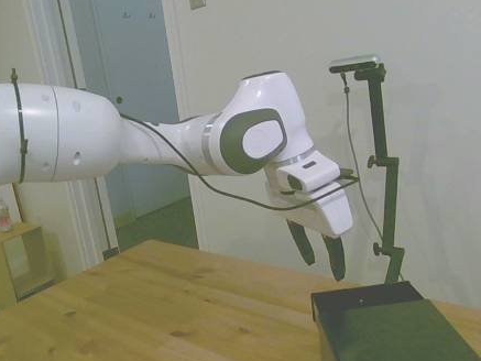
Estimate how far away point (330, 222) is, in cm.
61.7
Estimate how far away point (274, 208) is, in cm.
78.9
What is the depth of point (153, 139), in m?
0.64
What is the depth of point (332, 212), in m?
0.62
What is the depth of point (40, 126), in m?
0.44
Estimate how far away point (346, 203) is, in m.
0.62
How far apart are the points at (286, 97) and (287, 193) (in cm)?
15.0
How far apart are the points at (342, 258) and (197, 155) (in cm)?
28.4
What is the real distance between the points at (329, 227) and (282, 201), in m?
0.14
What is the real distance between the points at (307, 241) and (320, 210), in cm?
16.8
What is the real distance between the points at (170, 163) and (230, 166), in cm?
12.1
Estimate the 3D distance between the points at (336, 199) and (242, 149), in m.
0.16
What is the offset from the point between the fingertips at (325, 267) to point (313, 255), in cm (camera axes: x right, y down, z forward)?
-1.3, -1.6, 3.6
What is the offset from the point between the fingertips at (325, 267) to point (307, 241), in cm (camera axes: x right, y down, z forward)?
-2.5, -4.2, 2.7
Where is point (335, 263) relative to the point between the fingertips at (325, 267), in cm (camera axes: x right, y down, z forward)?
0.1, -1.7, -6.0
